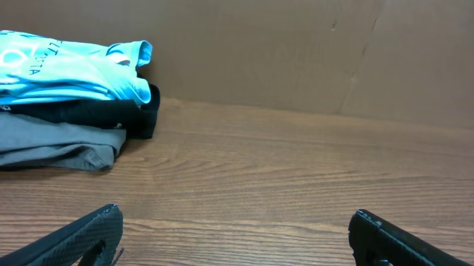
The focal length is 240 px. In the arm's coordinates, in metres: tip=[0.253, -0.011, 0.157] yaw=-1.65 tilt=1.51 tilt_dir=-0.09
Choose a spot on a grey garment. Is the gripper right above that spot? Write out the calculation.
Grey garment: pixel (40, 143)
Spot straight below the gripper: below the picture
Gap right in the picture ≈ -0.238 m
Gap up in the picture ≈ 0.194 m
Picture right, in the arm's axes = (cos(yaw), sin(yaw)) = (cos(-1.65), sin(-1.65)) = (-0.079, -0.997)
Picture up, in the arm's axes = (-sin(yaw), cos(yaw)) = (0.997, -0.079)
Move = gap right × picture right + gap up × picture up = -0.238 × (-0.079, -0.997) + 0.194 × (0.997, -0.079) = (0.212, 0.222) m
Target = tip + move = (0.253, -0.011) + (0.212, 0.222) = (0.465, 0.211) m
Length of the move = √(0.212² + 0.222²) = 0.307 m
Lined up (within 0.02 m)? 0.307 ≥ 0.02, so no
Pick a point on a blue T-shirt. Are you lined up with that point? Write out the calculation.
Blue T-shirt: pixel (55, 70)
Spot straight below the gripper: below the picture
Gap right in the picture ≈ -0.255 m
Gap up in the picture ≈ 0.271 m
Picture right, in the arm's axes = (cos(yaw), sin(yaw)) = (cos(-1.65), sin(-1.65)) = (-0.079, -0.997)
Picture up, in the arm's axes = (-sin(yaw), cos(yaw)) = (0.997, -0.079)
Move = gap right × picture right + gap up × picture up = -0.255 × (-0.079, -0.997) + 0.271 × (0.997, -0.079) = (0.290, 0.233) m
Target = tip + move = (0.253, -0.011) + (0.290, 0.233) = (0.543, 0.222) m
Length of the move = √(0.290² + 0.233²) = 0.372 m
Lined up (within 0.02 m)? 0.372 ≥ 0.02, so no
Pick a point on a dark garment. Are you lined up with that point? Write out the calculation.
Dark garment: pixel (107, 114)
Spot straight below the gripper: below the picture
Gap right in the picture ≈ -0.180 m
Gap up in the picture ≈ 0.256 m
Picture right, in the arm's axes = (cos(yaw), sin(yaw)) = (cos(-1.65), sin(-1.65)) = (-0.079, -0.997)
Picture up, in the arm's axes = (-sin(yaw), cos(yaw)) = (0.997, -0.079)
Move = gap right × picture right + gap up × picture up = -0.180 × (-0.079, -0.997) + 0.256 × (0.997, -0.079) = (0.269, 0.159) m
Target = tip + move = (0.253, -0.011) + (0.269, 0.159) = (0.522, 0.148) m
Length of the move = √(0.269² + 0.159²) = 0.312 m
Lined up (within 0.02 m)? 0.312 ≥ 0.02, so no
